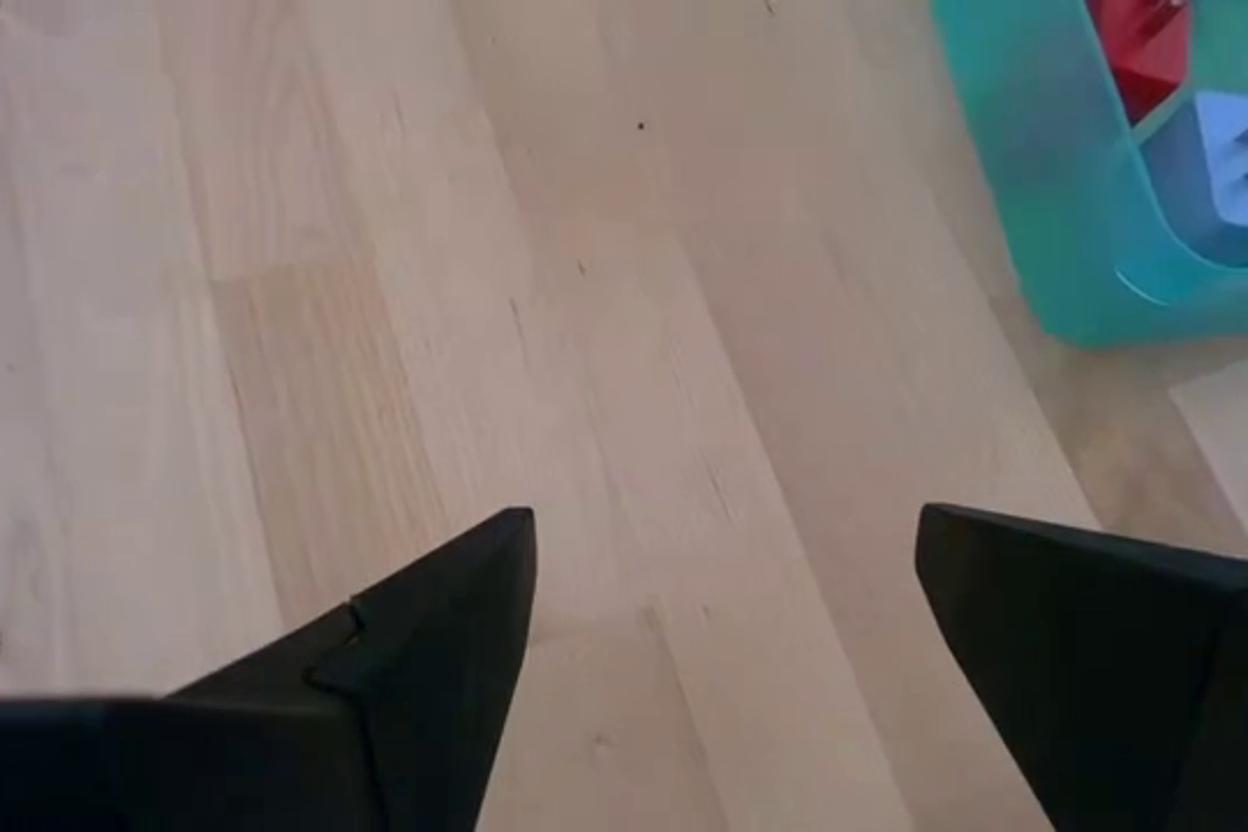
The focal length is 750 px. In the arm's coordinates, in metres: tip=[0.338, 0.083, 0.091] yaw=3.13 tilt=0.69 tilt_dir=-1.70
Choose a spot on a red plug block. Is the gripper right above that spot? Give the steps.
Red plug block: at (1149, 54)
Spot straight below the gripper: (667, 601)
Offset right in the picture ≈ 0.137 m
Offset up in the picture ≈ 0.154 m
Picture right, in the arm's axes = (cos(yaw), sin(yaw)) = (cos(3.13), sin(3.13)) = (-1.000, 0.012)
Picture up, in the arm's axes = (-sin(yaw), cos(yaw)) = (-0.012, -1.000)
Move = offset right * picture right + offset up * picture up = 0.137 * (-1.000, 0.012) + 0.154 * (-0.012, -1.000) = (-0.139, -0.152) m
New position = tip + move = (0.338, 0.083) + (-0.139, -0.152) = (0.199, -0.069) m
Distance to move = sqrt((-0.139)^2 + (-0.152)^2) = 0.206 m
Lined up (within 0.02 m)? 0.206 >= 0.02, so no
